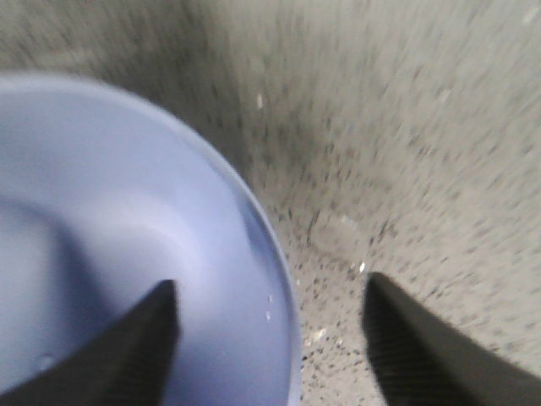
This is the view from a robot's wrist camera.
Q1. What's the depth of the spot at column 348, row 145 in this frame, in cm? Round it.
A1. 19

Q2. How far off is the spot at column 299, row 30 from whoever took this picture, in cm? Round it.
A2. 19

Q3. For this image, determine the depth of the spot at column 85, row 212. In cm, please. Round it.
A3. 18

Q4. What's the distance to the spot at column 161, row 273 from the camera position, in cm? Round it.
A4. 18

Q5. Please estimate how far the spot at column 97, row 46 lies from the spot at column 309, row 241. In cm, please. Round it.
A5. 13

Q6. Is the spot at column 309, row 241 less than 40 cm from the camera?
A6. Yep

